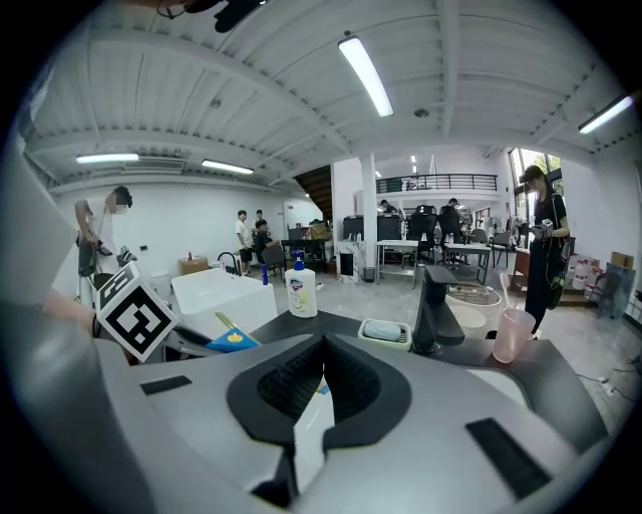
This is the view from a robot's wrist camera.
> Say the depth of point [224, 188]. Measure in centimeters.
The estimated depth of point [224, 188] from the camera is 413.9 cm.
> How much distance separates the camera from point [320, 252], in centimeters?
The camera is separated from point [320, 252] by 417.3 cm.
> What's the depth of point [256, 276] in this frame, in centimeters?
In this image, the depth of point [256, 276] is roughly 407.9 cm.
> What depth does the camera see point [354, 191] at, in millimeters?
The z-distance from the camera to point [354, 191] is 4486 mm.
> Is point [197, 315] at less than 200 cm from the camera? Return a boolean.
true
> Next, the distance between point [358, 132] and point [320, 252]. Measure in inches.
Between point [358, 132] and point [320, 252], the distance is 118.8 in.
